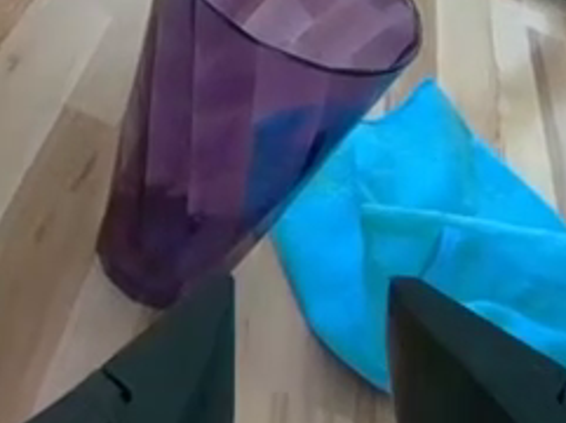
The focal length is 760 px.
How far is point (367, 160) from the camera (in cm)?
43.6
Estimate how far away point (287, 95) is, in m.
0.23
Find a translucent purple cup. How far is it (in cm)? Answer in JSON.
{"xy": [226, 81], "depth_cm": 23.6}
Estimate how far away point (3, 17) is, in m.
0.42
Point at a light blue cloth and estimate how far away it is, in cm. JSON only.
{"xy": [414, 207], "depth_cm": 42.8}
